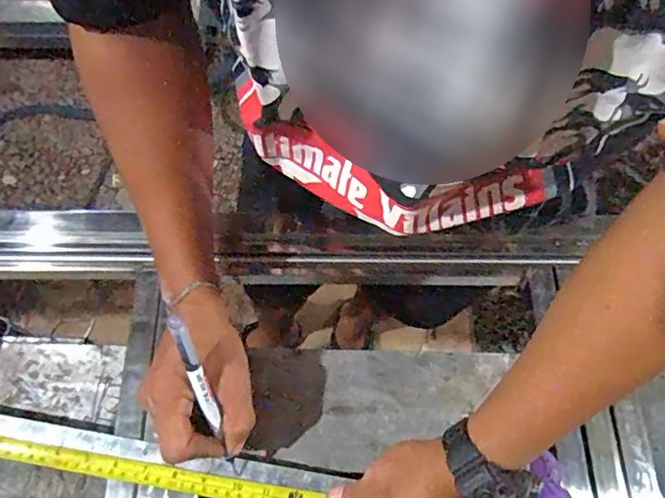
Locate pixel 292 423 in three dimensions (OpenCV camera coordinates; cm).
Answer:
(-3.7, 16.2, 51.8)

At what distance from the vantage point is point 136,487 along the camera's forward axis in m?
0.465

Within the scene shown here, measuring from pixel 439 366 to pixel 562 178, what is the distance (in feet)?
0.720

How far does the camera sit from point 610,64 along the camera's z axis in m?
0.279

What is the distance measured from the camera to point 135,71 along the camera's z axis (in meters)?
0.382

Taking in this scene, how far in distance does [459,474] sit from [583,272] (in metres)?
0.164

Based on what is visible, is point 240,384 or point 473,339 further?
point 473,339

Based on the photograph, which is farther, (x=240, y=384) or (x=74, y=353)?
(x=74, y=353)

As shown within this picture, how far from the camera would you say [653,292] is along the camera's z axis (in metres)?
0.318

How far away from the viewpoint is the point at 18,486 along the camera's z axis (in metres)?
0.493

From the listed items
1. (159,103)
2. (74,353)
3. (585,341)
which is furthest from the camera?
(74,353)

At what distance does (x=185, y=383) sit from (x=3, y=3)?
1.484 meters

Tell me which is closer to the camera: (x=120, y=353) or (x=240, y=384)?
(x=240, y=384)

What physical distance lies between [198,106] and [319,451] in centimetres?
31.8

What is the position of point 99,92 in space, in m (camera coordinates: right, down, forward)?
(-0.163, -0.109, 0.388)

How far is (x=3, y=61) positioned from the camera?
5.366 feet

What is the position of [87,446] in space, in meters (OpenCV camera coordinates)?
(-0.209, 0.168, 0.474)

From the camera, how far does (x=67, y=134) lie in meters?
1.562

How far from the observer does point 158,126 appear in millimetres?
402

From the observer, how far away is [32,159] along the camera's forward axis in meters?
1.528

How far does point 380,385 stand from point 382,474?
116 millimetres

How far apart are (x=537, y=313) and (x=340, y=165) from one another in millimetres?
256

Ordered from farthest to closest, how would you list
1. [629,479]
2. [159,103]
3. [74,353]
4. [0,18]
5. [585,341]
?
[0,18], [74,353], [629,479], [159,103], [585,341]
